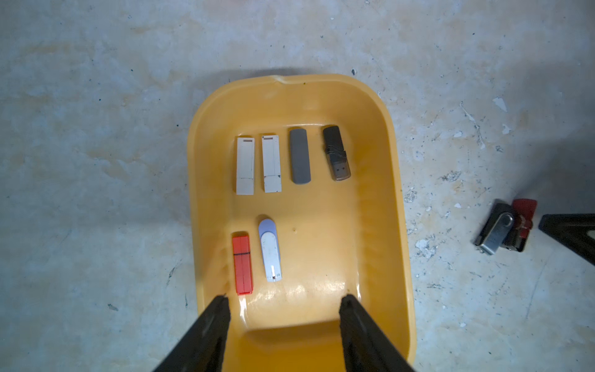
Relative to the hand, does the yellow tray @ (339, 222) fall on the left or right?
Right
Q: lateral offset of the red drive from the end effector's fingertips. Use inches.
1.9 in to the left
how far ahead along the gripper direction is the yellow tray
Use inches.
About 4.8 in
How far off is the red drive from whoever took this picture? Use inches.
About 8.4 in
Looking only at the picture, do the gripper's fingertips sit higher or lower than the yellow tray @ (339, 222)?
Lower
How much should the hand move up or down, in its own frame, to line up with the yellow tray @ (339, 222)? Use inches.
1.8 in down
